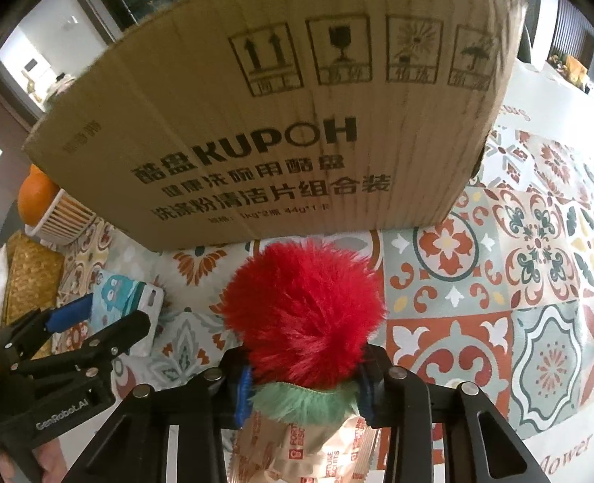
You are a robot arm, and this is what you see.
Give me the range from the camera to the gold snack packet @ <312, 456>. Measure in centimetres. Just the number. 8.8
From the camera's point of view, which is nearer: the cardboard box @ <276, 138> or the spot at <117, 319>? cardboard box @ <276, 138>
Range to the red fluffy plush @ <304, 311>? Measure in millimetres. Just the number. 80
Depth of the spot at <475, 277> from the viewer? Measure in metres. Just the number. 0.133
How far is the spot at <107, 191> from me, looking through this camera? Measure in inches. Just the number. 4.3
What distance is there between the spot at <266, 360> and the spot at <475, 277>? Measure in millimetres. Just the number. 142
